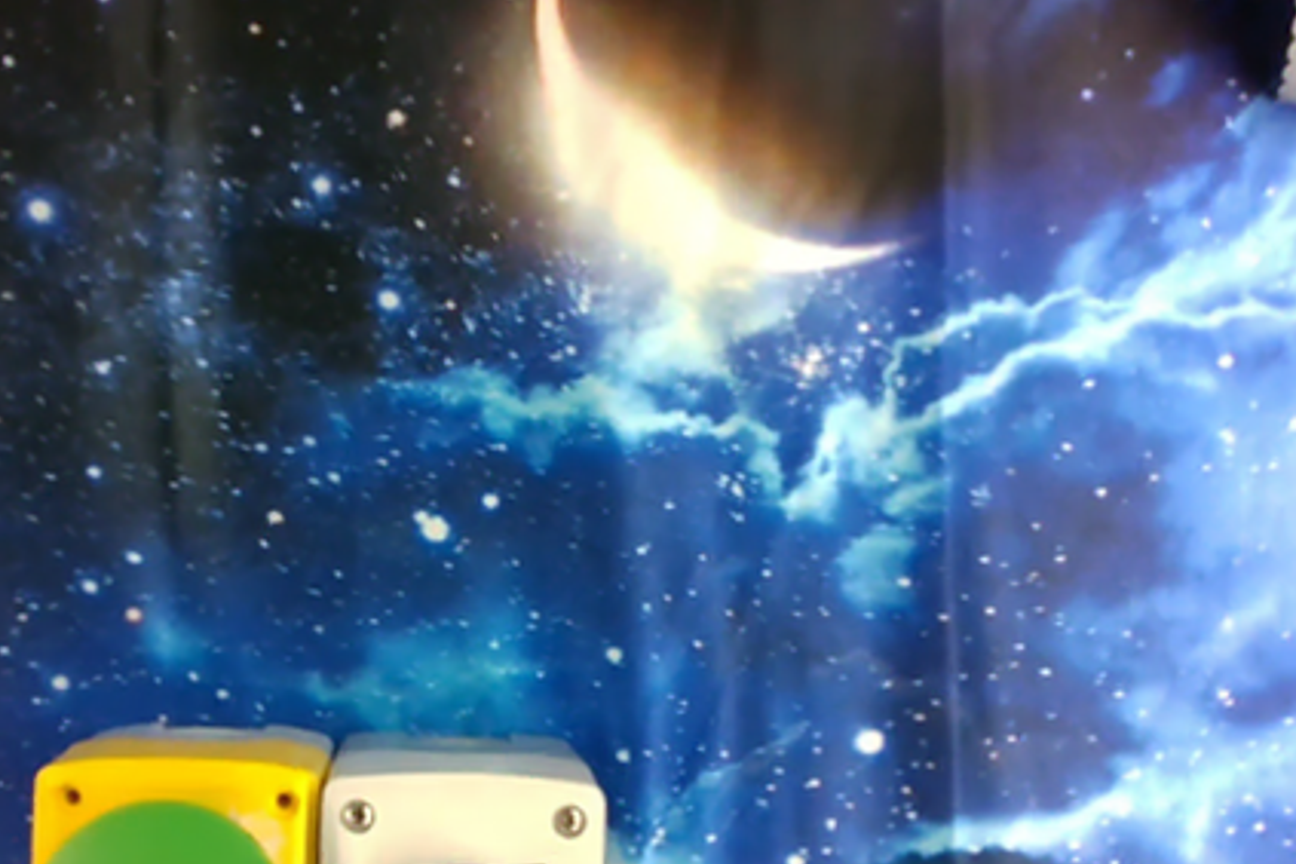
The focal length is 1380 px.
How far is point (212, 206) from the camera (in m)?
0.405
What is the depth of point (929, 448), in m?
0.412
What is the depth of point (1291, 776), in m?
0.416
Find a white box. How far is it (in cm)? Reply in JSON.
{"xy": [433, 801], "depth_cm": 33.7}
